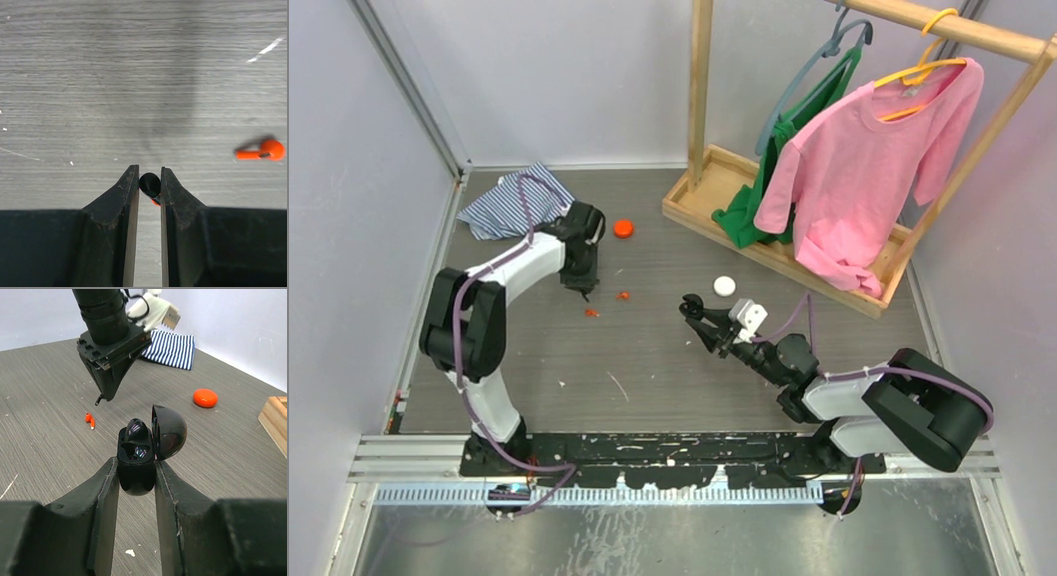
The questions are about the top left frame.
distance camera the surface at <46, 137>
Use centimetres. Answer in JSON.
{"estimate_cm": 18}
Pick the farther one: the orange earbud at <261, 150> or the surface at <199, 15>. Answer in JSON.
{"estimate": "orange earbud at <261, 150>"}
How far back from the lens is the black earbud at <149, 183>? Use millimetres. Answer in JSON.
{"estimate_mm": 150}
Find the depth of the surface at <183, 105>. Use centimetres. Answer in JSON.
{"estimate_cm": 16}
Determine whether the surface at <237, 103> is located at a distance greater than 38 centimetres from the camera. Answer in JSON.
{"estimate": false}
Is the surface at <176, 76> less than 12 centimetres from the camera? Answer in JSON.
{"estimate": false}
